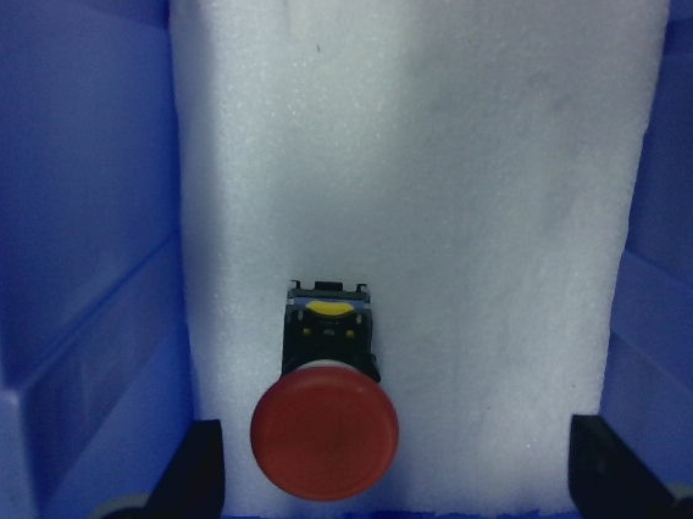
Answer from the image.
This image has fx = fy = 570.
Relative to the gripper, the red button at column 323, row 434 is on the left.
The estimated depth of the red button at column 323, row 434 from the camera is fourteen centimetres.
